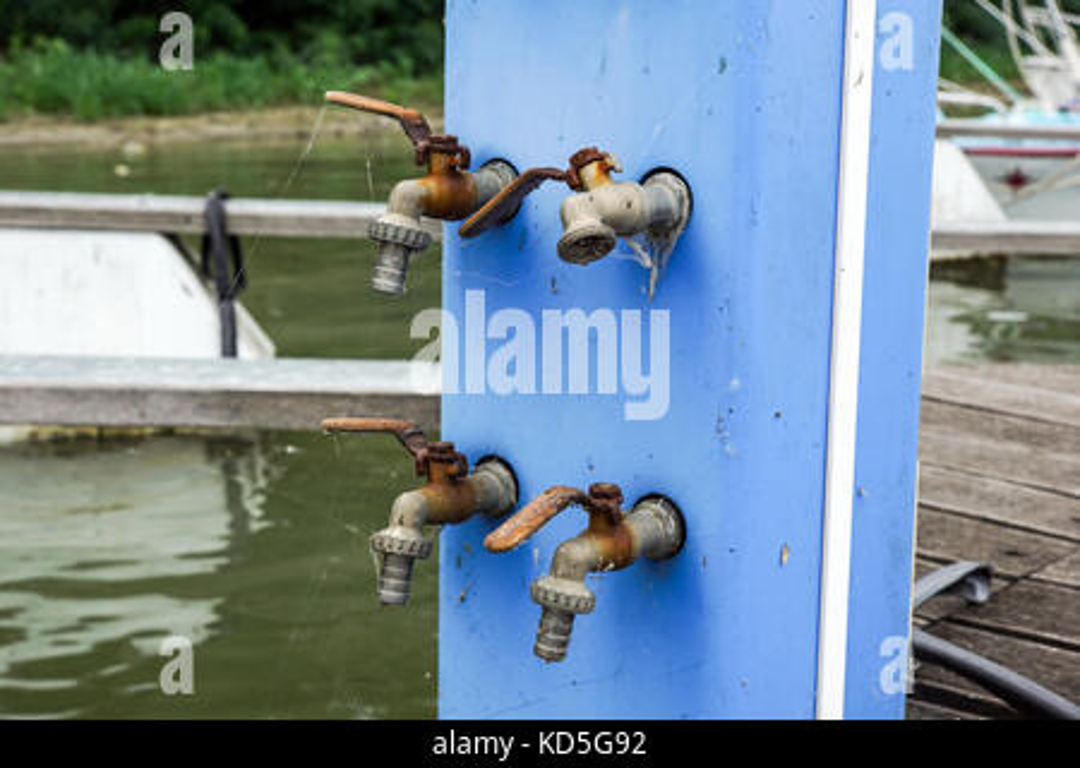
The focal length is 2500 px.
(1) Are the camera and the threaded hose connector at x=558, y=613 less than 200cm apart? (Y/N)
Solution: Y.
(2) Depth of the faucet spout at x=589, y=550 from the viewer? Tell me briefly.
Solution: The depth is 140cm.
(3) Estimate the distance from the camera to the point at x=742, y=150. Tell me briefly.
Solution: Roughly 137cm from the viewpoint.
(4) How far does the threaded hose connector at x=558, y=613 sit from the point at x=476, y=507? Tell me briefly.
Solution: 13cm or so.
